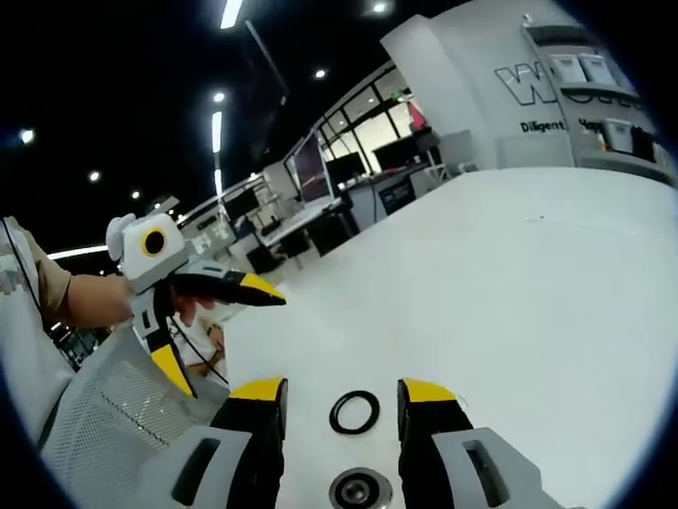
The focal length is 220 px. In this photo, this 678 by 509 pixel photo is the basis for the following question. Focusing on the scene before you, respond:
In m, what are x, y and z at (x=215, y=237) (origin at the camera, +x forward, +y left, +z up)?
(4.123, 2.627, 0.676)

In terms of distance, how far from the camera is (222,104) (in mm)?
1984

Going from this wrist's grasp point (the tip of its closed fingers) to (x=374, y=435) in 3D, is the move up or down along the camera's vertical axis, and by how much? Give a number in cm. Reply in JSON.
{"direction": "down", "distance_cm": 7.6}

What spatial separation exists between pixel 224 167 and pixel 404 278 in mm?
4704

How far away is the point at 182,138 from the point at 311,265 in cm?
317.4

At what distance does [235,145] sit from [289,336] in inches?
164.11

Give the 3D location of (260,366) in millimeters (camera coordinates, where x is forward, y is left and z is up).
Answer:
(295, 120, -143)

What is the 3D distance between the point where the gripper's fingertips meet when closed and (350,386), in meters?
0.102

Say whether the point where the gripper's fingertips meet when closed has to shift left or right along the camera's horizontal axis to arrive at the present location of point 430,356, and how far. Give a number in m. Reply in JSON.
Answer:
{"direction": "right", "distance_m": 0.085}

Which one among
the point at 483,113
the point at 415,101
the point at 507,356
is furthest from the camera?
the point at 415,101

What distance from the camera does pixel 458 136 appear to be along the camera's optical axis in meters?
1.761

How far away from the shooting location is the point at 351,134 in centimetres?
365.5

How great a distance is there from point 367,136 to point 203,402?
413.2cm

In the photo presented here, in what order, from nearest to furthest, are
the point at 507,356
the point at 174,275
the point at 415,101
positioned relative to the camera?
the point at 507,356
the point at 174,275
the point at 415,101

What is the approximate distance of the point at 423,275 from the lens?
335 mm

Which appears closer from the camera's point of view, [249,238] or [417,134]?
[417,134]

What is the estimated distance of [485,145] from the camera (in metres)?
1.595

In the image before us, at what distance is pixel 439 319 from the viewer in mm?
239

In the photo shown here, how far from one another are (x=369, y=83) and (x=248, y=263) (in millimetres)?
3541

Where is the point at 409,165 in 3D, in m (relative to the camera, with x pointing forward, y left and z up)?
(2.144, -0.727, 1.107)

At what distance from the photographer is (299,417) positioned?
0.192m

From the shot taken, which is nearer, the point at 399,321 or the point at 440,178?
the point at 399,321

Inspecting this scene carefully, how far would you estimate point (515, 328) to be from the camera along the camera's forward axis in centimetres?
17.1

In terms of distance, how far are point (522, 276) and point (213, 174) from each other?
16.191 ft

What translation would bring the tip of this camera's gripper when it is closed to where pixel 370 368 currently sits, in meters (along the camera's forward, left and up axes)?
(0.095, -0.026, -0.043)

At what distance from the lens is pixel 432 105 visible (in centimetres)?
175.0

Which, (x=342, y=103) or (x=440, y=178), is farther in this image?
(x=342, y=103)
